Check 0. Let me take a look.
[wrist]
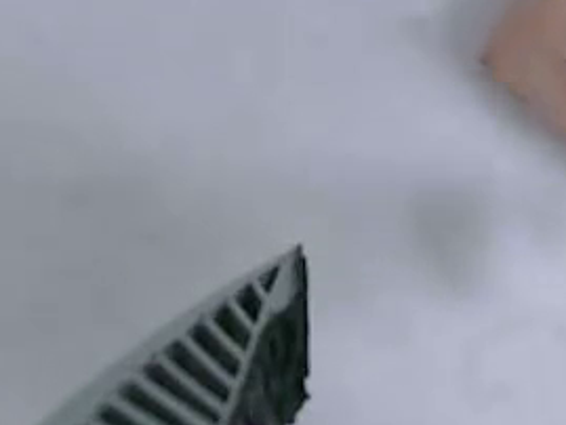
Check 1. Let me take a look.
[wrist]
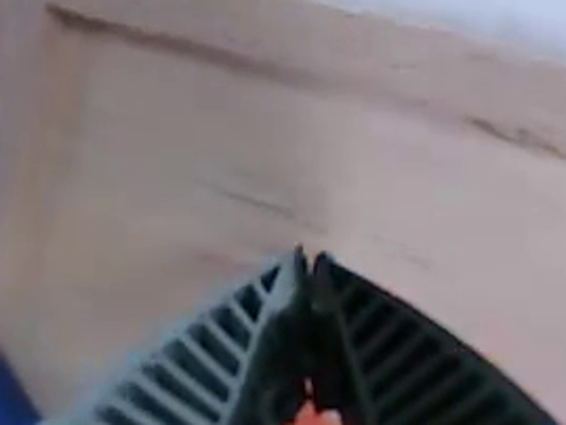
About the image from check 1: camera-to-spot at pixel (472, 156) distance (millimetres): 131
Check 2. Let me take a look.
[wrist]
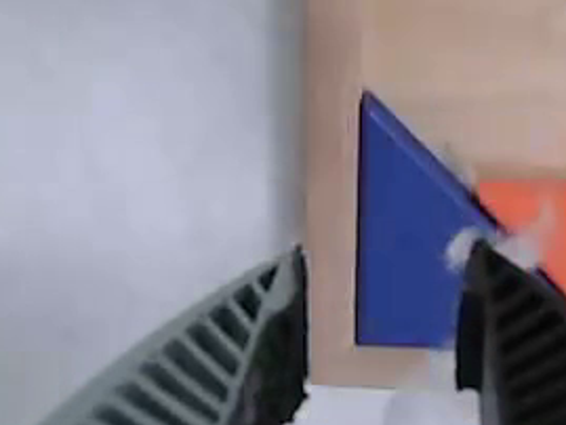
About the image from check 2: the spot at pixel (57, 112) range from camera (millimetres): 177
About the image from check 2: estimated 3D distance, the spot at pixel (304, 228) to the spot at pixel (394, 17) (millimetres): 43
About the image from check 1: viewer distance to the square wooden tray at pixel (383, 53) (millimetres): 129
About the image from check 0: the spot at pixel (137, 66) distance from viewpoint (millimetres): 145
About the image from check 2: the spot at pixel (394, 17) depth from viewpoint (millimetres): 162
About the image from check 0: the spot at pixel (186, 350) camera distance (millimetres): 106
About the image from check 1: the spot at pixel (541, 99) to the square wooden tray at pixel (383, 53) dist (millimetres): 23
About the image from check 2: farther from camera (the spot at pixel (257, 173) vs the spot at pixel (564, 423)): spot at pixel (257, 173)
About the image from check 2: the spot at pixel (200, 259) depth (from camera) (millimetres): 185
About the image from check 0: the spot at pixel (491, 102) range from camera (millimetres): 140
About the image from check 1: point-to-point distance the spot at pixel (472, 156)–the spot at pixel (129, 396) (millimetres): 58
